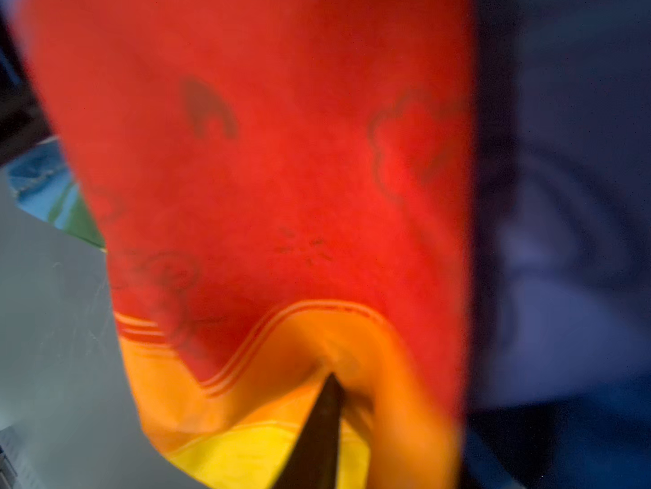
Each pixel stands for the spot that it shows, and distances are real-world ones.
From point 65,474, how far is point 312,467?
54.2 centimetres

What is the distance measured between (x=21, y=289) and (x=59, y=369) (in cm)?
10.7

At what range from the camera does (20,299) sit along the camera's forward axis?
1.458 feet

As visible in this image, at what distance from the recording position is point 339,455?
0.275 ft

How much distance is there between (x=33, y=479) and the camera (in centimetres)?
48.7

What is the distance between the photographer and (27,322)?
0.444 metres

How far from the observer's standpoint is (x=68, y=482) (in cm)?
44.5

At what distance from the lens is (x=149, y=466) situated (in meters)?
0.365

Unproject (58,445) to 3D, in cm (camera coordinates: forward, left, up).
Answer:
(44.5, 32.6, -23.1)

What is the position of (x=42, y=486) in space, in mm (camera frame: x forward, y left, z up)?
(477, 365, -294)

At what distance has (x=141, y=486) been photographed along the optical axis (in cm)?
37.5

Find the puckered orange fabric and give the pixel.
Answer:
(262, 379)

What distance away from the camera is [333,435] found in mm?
78
